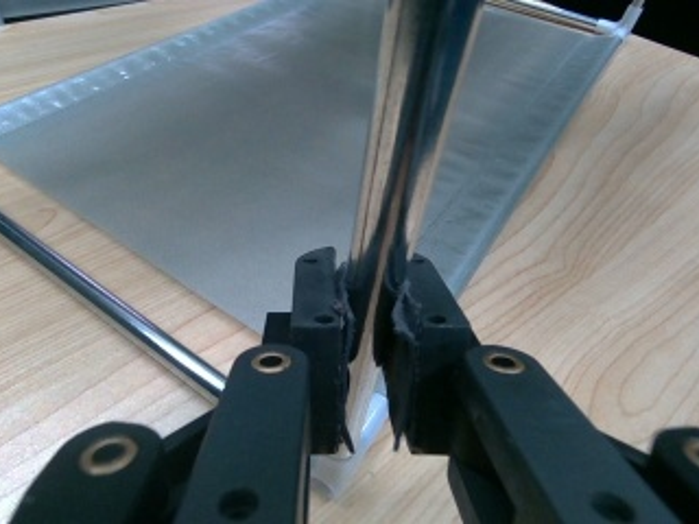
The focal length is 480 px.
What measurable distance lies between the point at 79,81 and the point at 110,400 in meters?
0.235

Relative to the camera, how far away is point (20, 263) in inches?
7.54

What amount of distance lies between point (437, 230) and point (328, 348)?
0.169 meters

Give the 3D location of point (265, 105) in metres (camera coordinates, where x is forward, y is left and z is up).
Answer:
(0.300, 0.054, 0.100)

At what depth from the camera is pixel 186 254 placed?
206 mm

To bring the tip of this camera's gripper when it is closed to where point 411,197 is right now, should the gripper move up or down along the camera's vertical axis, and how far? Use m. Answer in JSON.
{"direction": "up", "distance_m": 0.018}

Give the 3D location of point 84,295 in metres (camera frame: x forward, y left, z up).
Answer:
(0.184, 0.108, -0.014)

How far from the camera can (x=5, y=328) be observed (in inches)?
6.68

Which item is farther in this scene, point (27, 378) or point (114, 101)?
point (114, 101)

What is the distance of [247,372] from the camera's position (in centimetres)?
6.8

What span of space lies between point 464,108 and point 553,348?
7.46 inches

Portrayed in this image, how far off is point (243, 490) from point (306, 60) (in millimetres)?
350

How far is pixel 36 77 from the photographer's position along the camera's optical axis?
29.7 centimetres

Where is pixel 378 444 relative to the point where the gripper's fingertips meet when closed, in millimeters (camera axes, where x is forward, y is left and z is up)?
(46, -9, -54)

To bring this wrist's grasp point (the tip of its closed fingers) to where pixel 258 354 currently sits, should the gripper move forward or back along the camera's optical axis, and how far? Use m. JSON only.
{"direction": "back", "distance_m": 0.041}

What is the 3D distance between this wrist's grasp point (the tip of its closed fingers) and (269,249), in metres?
0.108

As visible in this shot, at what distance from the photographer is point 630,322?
0.694 ft

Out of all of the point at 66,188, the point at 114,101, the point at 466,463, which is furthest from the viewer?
the point at 114,101

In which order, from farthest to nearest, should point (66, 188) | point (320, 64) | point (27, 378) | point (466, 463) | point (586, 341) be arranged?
point (320, 64) > point (66, 188) > point (586, 341) > point (27, 378) > point (466, 463)

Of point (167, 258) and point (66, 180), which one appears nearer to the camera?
point (167, 258)

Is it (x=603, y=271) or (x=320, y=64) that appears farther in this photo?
(x=320, y=64)

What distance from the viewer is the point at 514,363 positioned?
7.3 cm

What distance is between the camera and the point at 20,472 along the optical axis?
0.452 feet

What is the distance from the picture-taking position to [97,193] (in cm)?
22.6

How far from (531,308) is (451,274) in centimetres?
3.7

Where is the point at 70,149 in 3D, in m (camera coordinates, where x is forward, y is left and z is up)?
(0.247, 0.153, 0.062)

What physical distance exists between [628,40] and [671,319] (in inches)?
13.58
